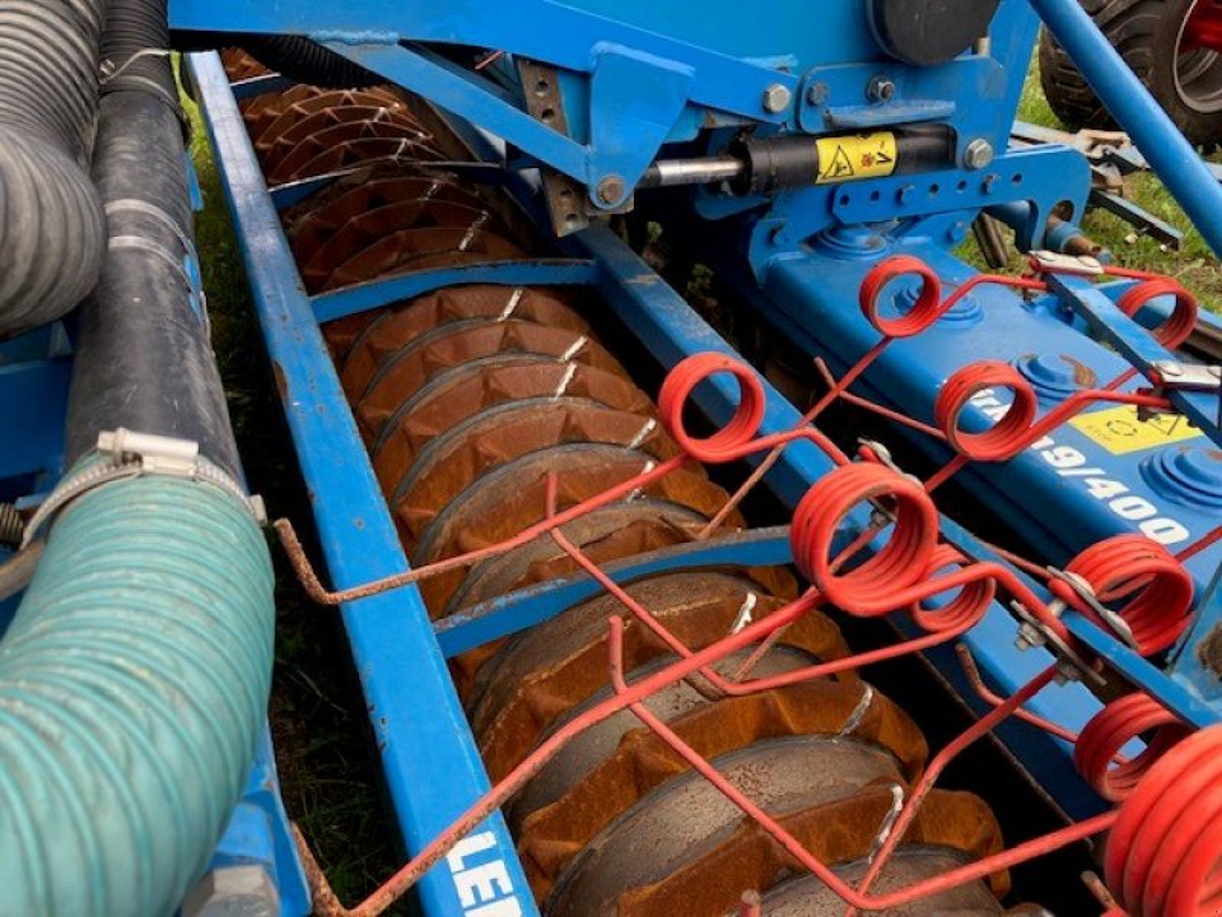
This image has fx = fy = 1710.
From the viewpoint of this photo, the red coil spring located at (889, 558) is 127 cm away.
The surface at (1042, 515) sits 185 cm from the camera.
In the real scene, the surface at (74, 774) and the hose clamp located at (141, 463) are separated by 24 cm, point to point.
From the red coil spring located at (889, 558) to the yellow hazard label located at (1134, 430) it is 75 cm.
The range from the camera to the yellow hazard label located at (1134, 430) is 191 cm.
A string stretched from the surface at (158, 453) to the surface at (335, 463) would measure 59 cm.
